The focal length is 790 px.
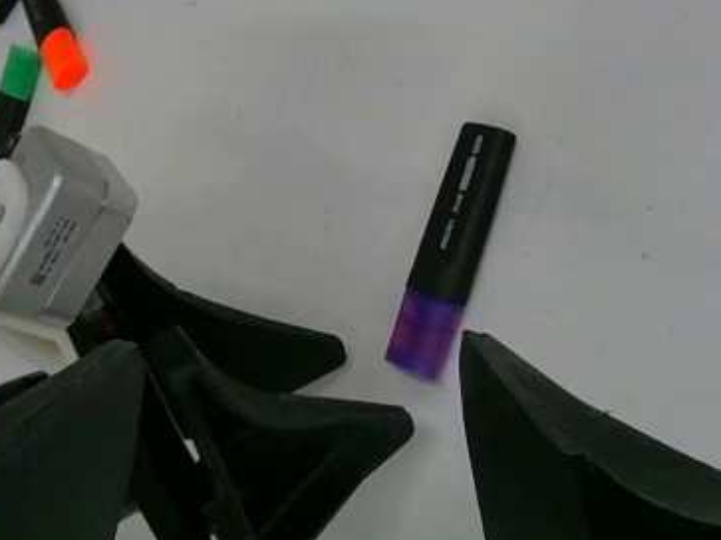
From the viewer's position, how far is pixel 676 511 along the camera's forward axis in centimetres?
6.8

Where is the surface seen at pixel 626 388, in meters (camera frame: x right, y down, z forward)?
(0.096, 0.043, 0.288)

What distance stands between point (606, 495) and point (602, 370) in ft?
0.74

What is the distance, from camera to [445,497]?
323 millimetres

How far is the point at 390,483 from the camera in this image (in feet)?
1.11

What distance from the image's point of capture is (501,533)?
0.12 meters

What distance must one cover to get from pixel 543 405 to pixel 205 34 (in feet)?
1.20

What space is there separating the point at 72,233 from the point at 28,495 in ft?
0.37

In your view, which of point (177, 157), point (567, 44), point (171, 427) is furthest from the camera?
point (177, 157)

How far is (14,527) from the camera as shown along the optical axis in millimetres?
88

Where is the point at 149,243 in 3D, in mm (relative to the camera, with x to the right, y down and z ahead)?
(-118, -15, 434)

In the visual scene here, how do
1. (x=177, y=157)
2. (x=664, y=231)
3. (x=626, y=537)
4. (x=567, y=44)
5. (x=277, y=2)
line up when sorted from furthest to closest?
1. (x=177, y=157)
2. (x=277, y=2)
3. (x=567, y=44)
4. (x=664, y=231)
5. (x=626, y=537)

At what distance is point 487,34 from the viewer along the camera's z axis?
0.33 m

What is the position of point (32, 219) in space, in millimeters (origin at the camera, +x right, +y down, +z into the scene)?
(-79, -12, 185)

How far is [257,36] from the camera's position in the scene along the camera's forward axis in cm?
40.3

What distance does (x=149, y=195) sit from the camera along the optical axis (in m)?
0.44

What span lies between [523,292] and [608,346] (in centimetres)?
3.9

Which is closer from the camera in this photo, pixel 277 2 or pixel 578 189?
pixel 578 189

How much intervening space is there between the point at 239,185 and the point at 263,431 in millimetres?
187

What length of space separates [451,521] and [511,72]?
18.4 cm

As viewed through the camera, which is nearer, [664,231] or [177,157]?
[664,231]

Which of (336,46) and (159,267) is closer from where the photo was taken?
(336,46)

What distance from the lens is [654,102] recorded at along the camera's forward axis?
0.29 m
